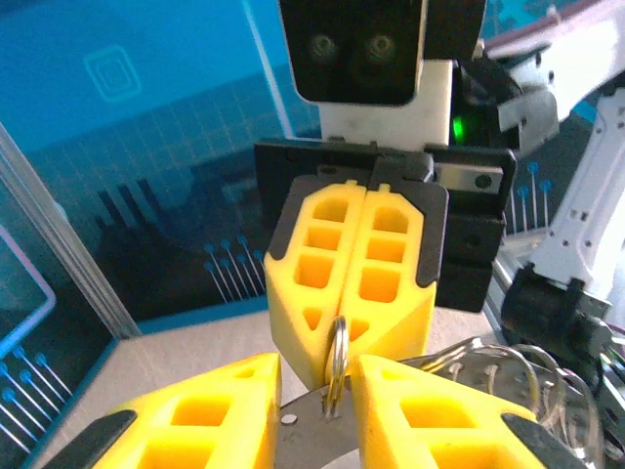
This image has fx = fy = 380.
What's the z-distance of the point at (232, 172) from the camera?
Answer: 0.679 meters
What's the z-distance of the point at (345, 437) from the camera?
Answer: 0.100 meters
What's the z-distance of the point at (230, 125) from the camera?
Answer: 0.639 meters
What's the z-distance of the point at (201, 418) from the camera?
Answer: 0.073 meters
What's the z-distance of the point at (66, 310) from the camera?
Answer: 0.739 meters
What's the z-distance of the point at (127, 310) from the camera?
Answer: 0.841 meters
